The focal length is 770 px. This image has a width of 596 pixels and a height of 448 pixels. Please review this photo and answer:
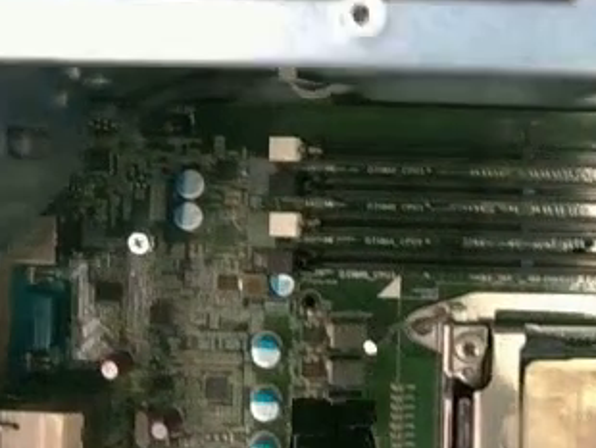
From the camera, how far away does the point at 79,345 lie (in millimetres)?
222

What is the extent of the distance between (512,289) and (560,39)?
16.0 cm

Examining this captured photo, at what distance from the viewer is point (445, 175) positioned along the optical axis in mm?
220

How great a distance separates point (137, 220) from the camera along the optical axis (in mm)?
221

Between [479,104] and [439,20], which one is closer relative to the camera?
[439,20]

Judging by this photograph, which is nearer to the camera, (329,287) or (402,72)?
(402,72)

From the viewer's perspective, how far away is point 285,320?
0.22 meters

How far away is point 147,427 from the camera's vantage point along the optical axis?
0.723ft

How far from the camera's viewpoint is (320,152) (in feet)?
0.71

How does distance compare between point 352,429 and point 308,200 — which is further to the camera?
point 308,200

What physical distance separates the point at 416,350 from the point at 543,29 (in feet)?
0.54

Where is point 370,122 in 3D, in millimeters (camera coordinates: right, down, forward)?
(21, -29, 219)

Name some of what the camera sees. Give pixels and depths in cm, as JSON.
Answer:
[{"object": "cpu cover", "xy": [468, 423], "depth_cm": 22.2}]

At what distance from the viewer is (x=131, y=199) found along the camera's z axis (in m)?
0.22

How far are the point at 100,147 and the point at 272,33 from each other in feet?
0.52

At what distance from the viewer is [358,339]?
0.714ft

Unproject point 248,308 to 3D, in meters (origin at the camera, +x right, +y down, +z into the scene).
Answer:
(-0.014, 0.024, 0.223)

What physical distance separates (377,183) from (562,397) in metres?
0.08
